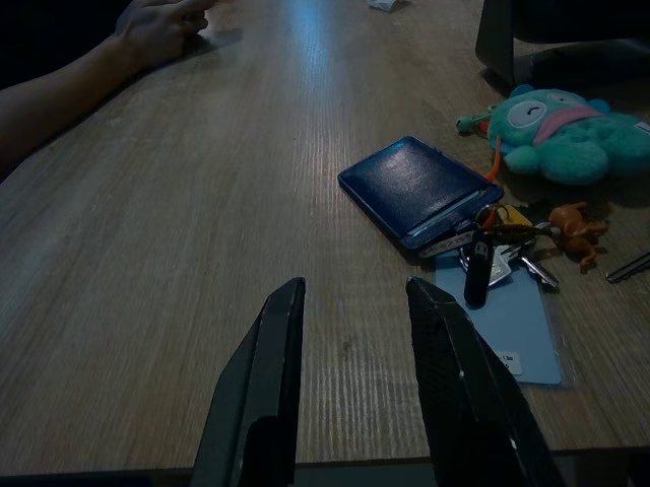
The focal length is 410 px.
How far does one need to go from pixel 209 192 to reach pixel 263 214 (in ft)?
0.196

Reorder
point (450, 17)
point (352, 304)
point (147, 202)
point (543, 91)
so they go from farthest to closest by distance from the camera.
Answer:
point (450, 17)
point (147, 202)
point (543, 91)
point (352, 304)

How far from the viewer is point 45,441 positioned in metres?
0.187

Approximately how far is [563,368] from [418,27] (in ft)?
1.511

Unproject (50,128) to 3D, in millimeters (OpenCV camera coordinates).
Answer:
(-313, -127, 438)

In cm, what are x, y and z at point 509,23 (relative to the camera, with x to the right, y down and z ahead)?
(14.0, -17.3, 31.7)

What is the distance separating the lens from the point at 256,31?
59.8cm

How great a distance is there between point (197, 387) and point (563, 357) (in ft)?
0.570

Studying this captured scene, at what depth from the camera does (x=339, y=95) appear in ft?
1.314

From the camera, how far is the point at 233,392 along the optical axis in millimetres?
71

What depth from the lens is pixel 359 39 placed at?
510 mm

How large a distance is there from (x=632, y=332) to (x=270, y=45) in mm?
529

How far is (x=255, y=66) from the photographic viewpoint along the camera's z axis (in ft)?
1.639

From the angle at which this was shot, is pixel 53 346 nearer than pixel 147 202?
Yes

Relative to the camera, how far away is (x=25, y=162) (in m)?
0.413

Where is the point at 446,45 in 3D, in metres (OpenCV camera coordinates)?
(0.129, -0.223, 0.452)

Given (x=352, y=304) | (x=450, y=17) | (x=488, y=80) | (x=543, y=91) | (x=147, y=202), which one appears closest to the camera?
(x=352, y=304)

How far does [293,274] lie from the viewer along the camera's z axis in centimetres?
24.1

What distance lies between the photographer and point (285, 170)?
0.319 m

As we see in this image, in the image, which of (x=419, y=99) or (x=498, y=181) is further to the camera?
(x=419, y=99)

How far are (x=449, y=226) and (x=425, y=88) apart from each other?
0.202 metres

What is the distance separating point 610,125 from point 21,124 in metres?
0.531
